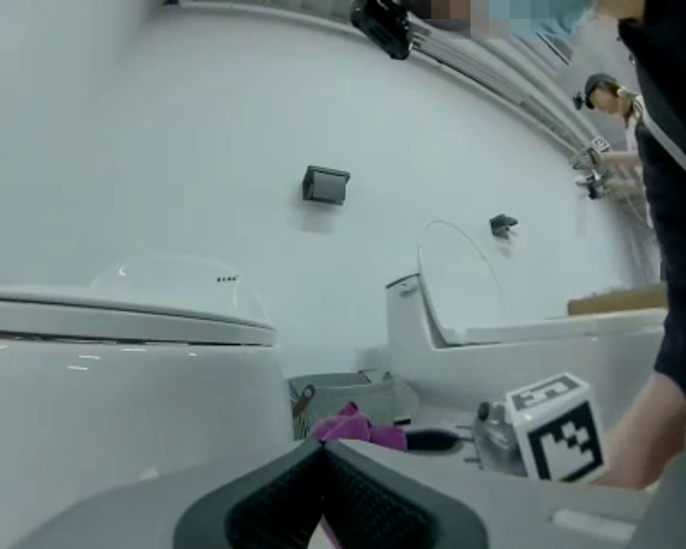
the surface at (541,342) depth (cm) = 41.8
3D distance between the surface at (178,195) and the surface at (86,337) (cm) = 99.3
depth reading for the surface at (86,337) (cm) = 9.4
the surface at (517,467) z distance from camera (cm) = 13.1
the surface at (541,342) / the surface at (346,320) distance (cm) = 67.5
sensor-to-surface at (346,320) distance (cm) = 98.2
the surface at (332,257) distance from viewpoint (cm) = 103.6
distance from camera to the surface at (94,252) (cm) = 71.6
